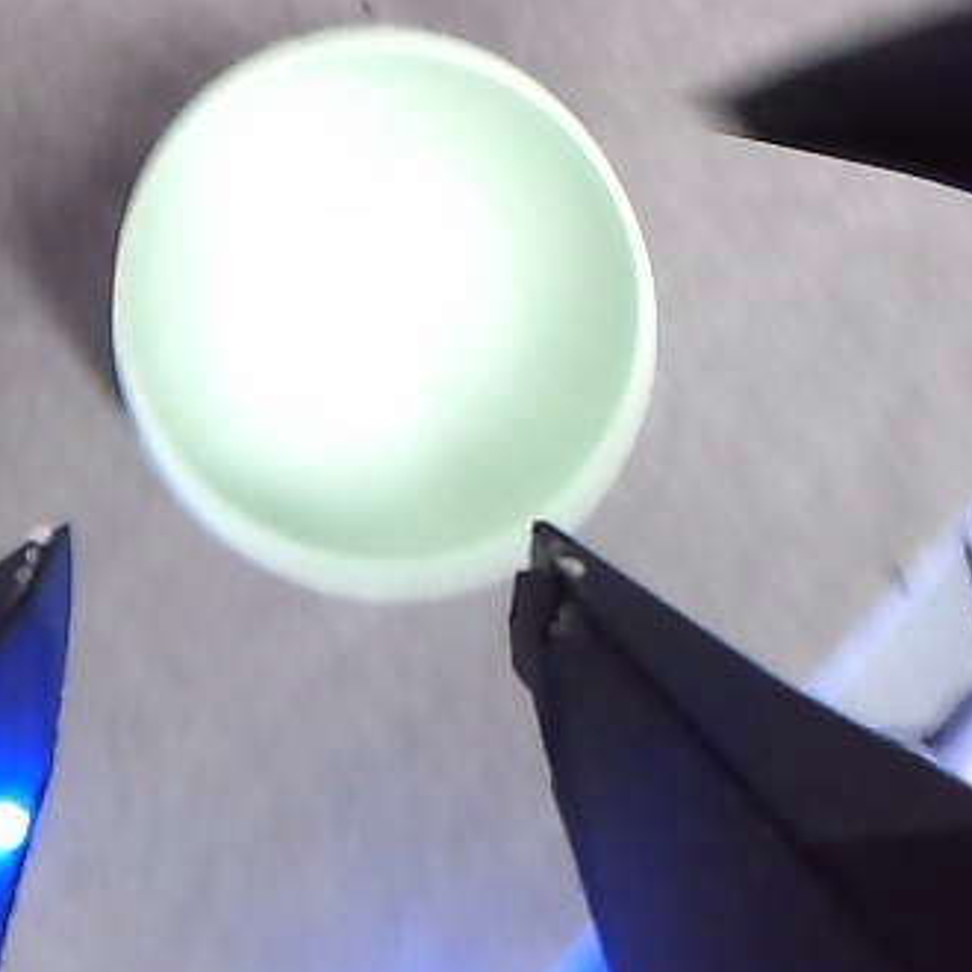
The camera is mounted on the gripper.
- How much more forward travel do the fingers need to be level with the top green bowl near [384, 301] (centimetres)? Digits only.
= 27.5
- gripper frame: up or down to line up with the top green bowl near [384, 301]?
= down
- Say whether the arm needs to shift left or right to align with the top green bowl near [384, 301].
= right
